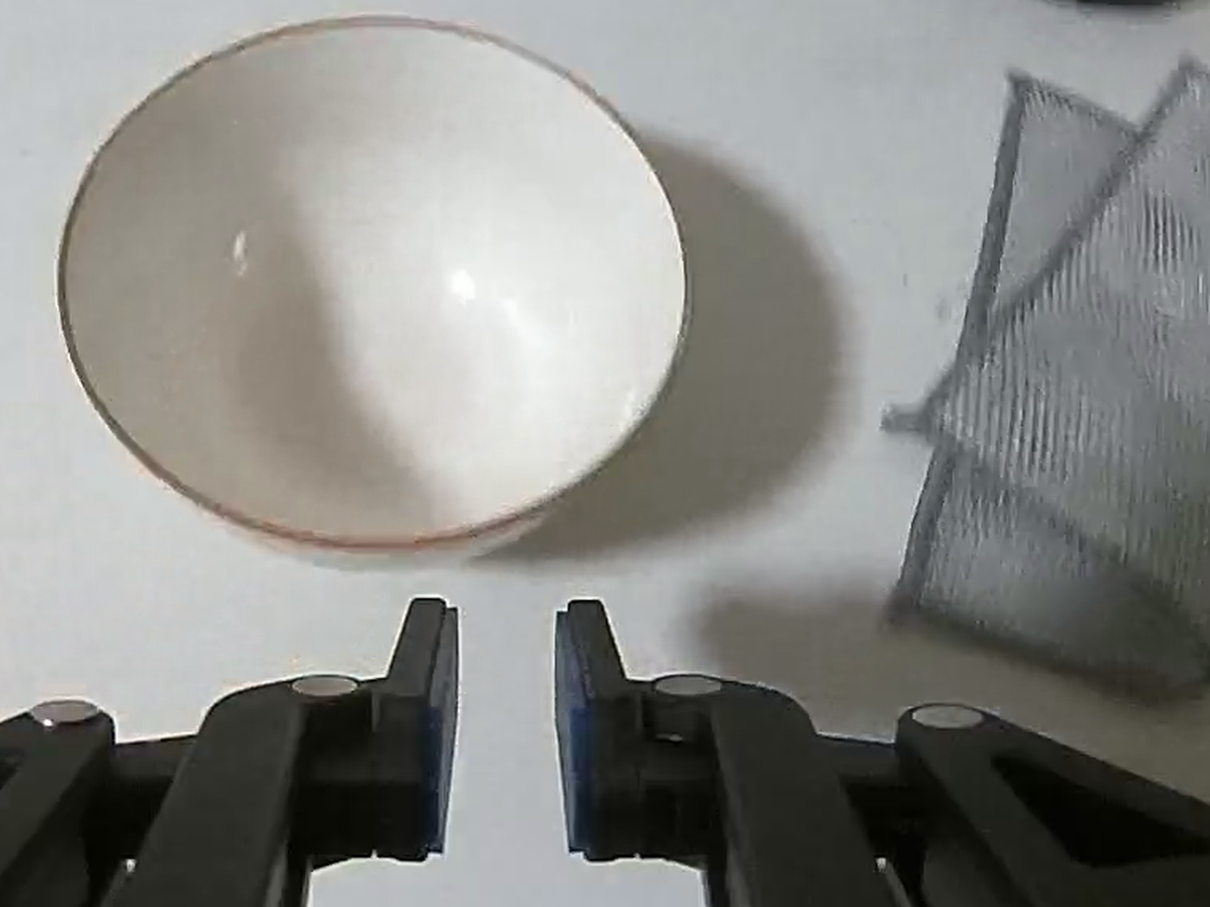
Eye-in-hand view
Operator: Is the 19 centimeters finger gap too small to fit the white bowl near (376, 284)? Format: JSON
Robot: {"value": false}
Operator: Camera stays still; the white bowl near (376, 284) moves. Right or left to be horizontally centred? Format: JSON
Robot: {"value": "right"}
